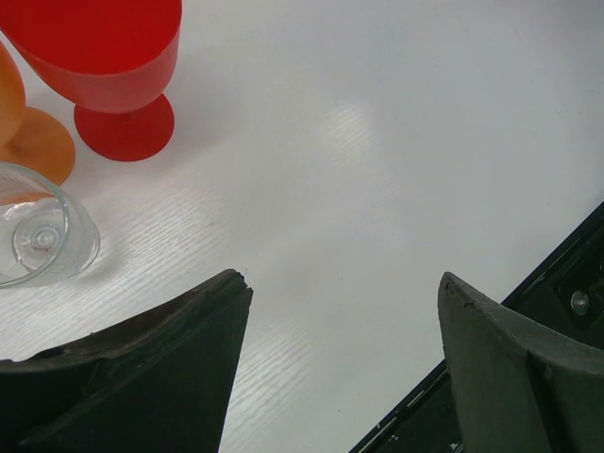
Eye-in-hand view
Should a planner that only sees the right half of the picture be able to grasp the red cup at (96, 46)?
no

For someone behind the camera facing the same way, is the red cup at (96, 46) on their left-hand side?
yes

